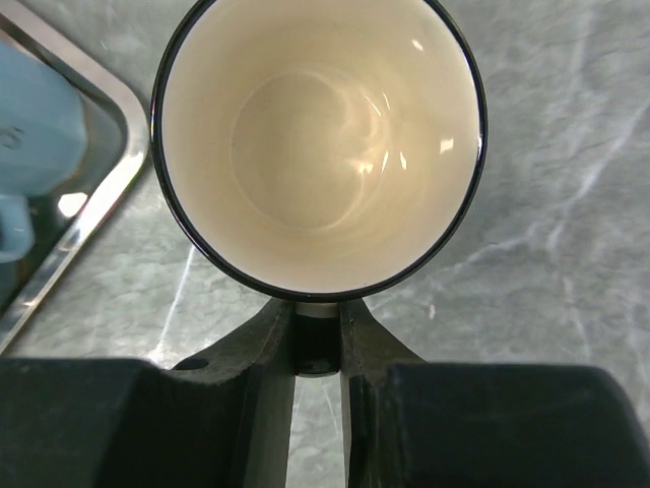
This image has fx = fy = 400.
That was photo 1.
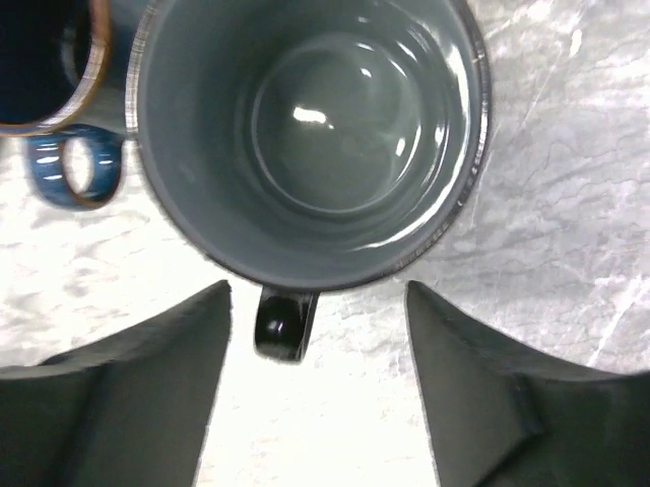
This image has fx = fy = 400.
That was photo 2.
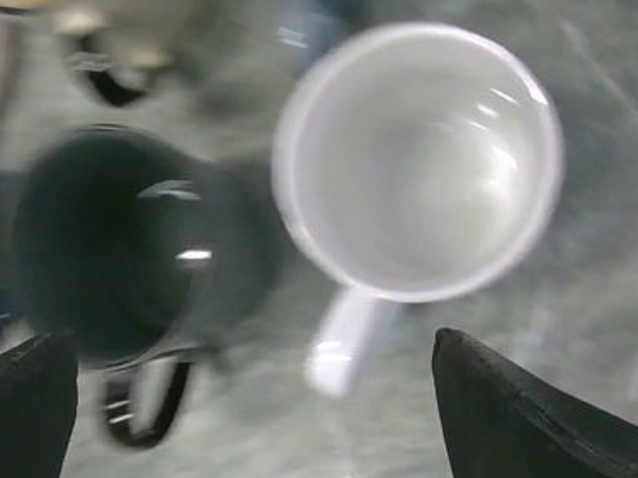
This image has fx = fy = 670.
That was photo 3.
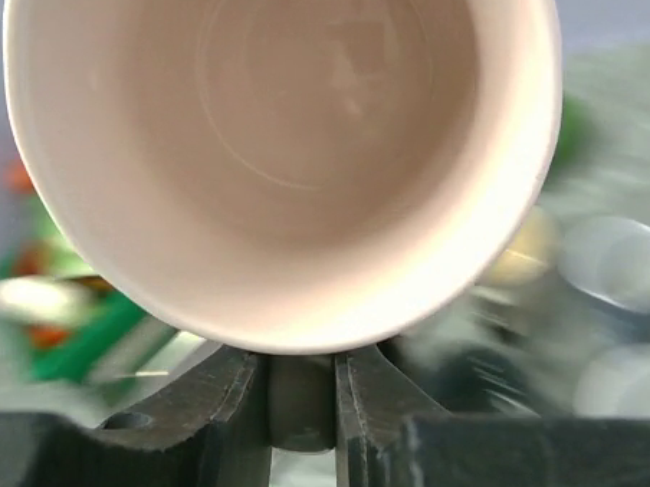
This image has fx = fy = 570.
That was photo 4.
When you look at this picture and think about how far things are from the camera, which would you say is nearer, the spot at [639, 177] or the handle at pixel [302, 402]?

the handle at pixel [302, 402]

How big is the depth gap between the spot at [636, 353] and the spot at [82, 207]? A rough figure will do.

~33 cm

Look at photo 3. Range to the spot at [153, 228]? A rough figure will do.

~32 cm

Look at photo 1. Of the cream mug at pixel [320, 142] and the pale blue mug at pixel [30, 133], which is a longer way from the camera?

the pale blue mug

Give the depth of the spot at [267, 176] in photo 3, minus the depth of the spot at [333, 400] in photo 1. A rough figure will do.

6 cm

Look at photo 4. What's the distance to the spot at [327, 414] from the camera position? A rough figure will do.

~12 cm

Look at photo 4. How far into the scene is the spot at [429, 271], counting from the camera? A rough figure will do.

~10 cm

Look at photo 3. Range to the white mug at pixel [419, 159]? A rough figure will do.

~30 cm

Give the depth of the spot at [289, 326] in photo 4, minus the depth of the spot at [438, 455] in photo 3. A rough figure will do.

-19 cm

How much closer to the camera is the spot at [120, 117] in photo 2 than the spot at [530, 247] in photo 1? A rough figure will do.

12 cm

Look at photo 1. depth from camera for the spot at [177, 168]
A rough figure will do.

~10 cm

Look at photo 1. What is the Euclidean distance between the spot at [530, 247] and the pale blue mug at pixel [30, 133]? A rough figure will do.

~29 cm

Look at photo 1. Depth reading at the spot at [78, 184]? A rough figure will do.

~24 cm

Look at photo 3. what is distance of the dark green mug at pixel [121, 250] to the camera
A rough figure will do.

~32 cm

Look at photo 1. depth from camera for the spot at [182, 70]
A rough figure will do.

~10 cm

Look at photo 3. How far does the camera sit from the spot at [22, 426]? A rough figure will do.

~11 cm

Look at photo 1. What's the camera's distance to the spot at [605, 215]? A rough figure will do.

~26 cm

